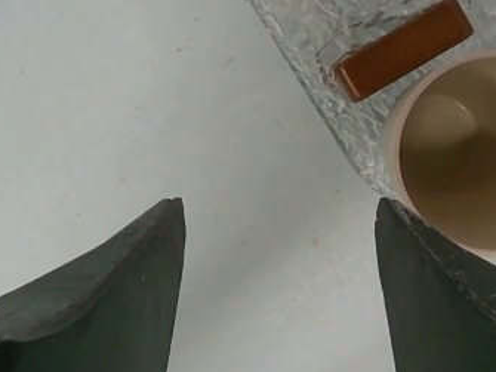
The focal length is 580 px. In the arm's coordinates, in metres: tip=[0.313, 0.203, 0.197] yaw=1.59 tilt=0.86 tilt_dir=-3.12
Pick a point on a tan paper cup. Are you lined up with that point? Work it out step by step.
Tan paper cup: pixel (492, 141)
Where the gripper would land if it went straight down: (285, 167)
Error right in the picture ≈ 0.107 m
Error up in the picture ≈ 0.015 m
Picture right, in the arm's axes = (cos(yaw), sin(yaw)) = (cos(1.59), sin(1.59)) = (-0.019, 1.000)
Picture up, in the arm's axes = (-sin(yaw), cos(yaw)) = (-1.000, -0.019)
Move = error right × picture right + error up × picture up = 0.107 × (-0.019, 1.000) + 0.015 × (-1.000, -0.019) = (-0.017, 0.107) m
Goal = tip + move = (0.313, 0.203) + (-0.017, 0.107) = (0.296, 0.310) m
Distance to move = √((-0.017)² + 0.107²) = 0.108 m
Lined up (within 0.02 m)? 0.108 ≥ 0.02, so no
